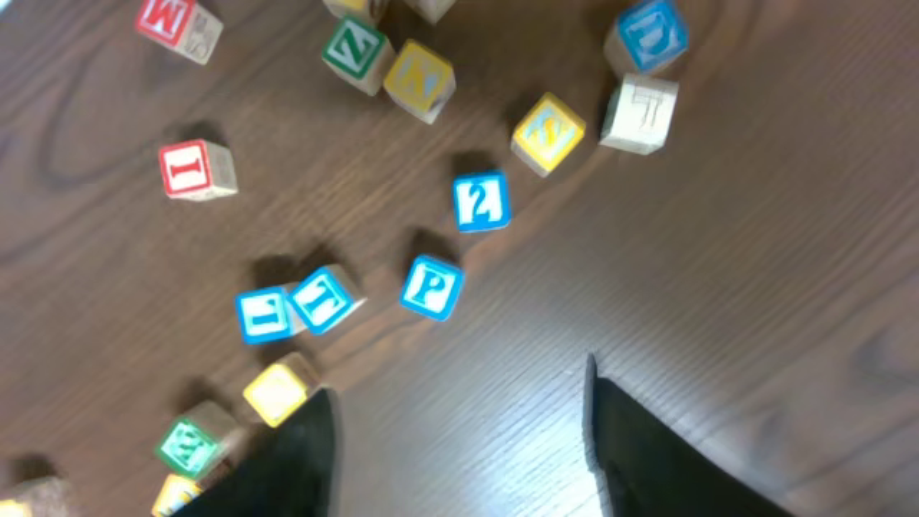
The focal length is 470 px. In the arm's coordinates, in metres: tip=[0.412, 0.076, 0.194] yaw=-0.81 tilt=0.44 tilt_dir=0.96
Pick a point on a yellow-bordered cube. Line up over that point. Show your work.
Yellow-bordered cube: pixel (550, 129)
Where the gripper would land: (486, 313)
Gap right in the image ≈ 0.036 m
Gap up in the image ≈ 0.106 m
Image right, in the arm's axes = (cos(yaw), sin(yaw)) = (cos(-0.81), sin(-0.81)) = (0.689, -0.724)
Image up, in the arm's axes = (-sin(yaw), cos(yaw)) = (0.724, 0.689)
Move = gap right × image right + gap up × image up = 0.036 × (0.689, -0.724) + 0.106 × (0.724, 0.689) = (0.102, 0.047) m
Goal = tip + move = (0.412, 0.076) + (0.102, 0.047) = (0.514, 0.123) m
Length of the move = √(0.102² + 0.047²) = 0.112 m
Lined up before the move (within 0.02 m)? 0.112 ≥ 0.02, so no
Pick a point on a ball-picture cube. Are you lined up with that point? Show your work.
Ball-picture cube: pixel (642, 101)
Where the gripper would land: (486, 313)
Gap right in the image ≈ 0.087 m
Gap up in the image ≈ 0.122 m
Image right, in the arm's axes = (cos(yaw), sin(yaw)) = (cos(-0.81), sin(-0.81)) = (0.689, -0.724)
Image up, in the arm's axes = (-sin(yaw), cos(yaw)) = (0.724, 0.689)
Move = gap right × image right + gap up × image up = 0.087 × (0.689, -0.724) + 0.122 × (0.724, 0.689) = (0.148, 0.021) m
Goal = tip + move = (0.412, 0.076) + (0.148, 0.021) = (0.560, 0.097) m
Length of the move = √(0.148² + 0.021²) = 0.149 m
Lined up (within 0.02 m)? 0.149 ≥ 0.02, so no
